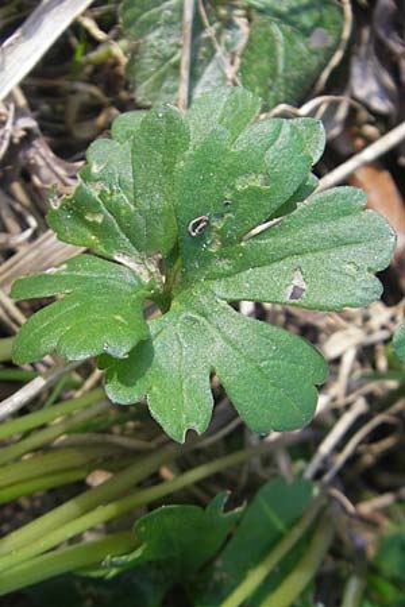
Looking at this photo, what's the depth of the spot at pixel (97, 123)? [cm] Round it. 27 cm
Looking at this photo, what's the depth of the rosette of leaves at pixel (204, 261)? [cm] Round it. 22 cm
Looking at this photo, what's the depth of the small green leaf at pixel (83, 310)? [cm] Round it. 21 cm
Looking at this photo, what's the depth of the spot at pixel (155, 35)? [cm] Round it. 26 cm
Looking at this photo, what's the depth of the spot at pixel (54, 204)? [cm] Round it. 22 cm
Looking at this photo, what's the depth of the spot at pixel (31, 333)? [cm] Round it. 21 cm
